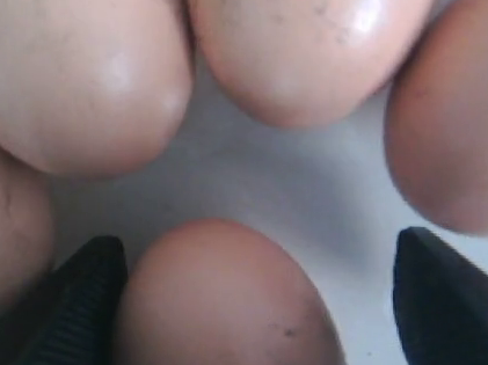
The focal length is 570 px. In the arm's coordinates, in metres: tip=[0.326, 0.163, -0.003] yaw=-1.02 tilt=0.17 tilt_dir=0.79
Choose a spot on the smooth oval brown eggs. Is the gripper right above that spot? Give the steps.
Smooth oval brown eggs: pixel (226, 325)
Where the gripper would land: (260, 275)
Error right in the picture ≈ -0.005 m
Error up in the picture ≈ 0.008 m (measured in the arm's xy plane; from this camera angle, the point appears below the landing spot)
Picture right, in the arm's axes = (cos(yaw), sin(yaw)) = (cos(-1.02), sin(-1.02)) = (0.523, -0.852)
Picture up, in the arm's axes = (-sin(yaw), cos(yaw)) = (0.852, 0.523)
Move = error right × picture right + error up × picture up = -0.005 × (0.523, -0.852) + 0.008 × (0.852, 0.523) = (0.004, 0.008) m
Target = tip + move = (0.326, 0.163) + (0.004, 0.008) = (0.330, 0.171) m
Distance to move = √(0.004² + 0.008²) = 0.009 m
Lined up (within 0.02 m)? 0.009 < 0.02, so yes
